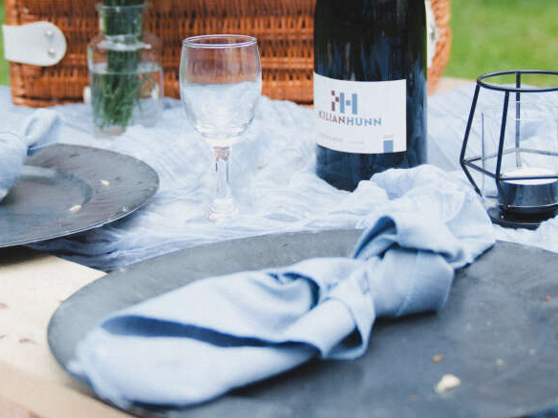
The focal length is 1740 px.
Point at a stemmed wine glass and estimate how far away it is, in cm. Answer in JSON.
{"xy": [221, 99], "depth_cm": 125.9}
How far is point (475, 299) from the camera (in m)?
1.086
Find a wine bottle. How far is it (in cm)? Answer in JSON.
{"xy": [368, 21], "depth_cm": 132.0}
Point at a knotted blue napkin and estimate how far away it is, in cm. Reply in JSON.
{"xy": [287, 307], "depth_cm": 101.9}
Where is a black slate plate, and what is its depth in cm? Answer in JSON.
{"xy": [391, 388], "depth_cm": 98.9}
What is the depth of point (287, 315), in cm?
101.8
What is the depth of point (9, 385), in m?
1.061
